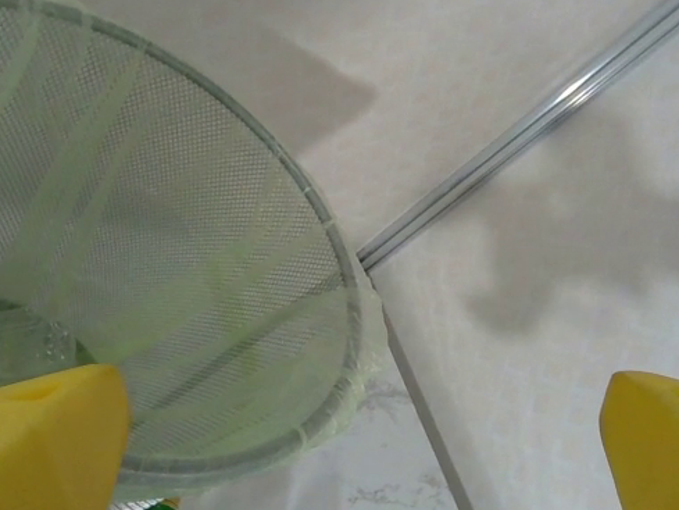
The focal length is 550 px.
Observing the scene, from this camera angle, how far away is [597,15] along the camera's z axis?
649 millimetres

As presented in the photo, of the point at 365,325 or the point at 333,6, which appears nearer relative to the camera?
the point at 365,325

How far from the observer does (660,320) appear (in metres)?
0.671

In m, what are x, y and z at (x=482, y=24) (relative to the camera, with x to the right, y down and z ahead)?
(0.161, -0.259, 0.591)

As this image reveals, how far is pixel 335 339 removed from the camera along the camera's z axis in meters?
0.331

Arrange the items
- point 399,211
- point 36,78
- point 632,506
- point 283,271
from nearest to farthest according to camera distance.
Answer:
point 632,506
point 36,78
point 283,271
point 399,211

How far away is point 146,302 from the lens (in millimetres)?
426

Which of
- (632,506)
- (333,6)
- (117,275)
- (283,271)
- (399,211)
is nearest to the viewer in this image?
(632,506)

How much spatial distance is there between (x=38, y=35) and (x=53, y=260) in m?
0.181

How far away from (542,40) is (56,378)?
700 millimetres

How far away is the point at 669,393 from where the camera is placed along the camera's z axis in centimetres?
7.9

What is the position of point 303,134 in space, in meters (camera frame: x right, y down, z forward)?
(-0.043, -0.146, 0.651)

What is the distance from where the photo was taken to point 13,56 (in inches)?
10.37

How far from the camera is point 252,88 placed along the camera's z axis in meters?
0.559

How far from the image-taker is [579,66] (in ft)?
2.393

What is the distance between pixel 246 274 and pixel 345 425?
0.153m

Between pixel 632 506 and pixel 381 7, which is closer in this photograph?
pixel 632 506

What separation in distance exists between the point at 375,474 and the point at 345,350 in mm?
429

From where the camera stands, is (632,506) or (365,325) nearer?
(632,506)

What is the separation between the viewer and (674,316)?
661 mm

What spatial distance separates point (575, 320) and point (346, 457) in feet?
1.184

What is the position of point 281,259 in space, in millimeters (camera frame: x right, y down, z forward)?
(-39, 3, 372)

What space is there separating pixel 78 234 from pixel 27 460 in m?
0.347
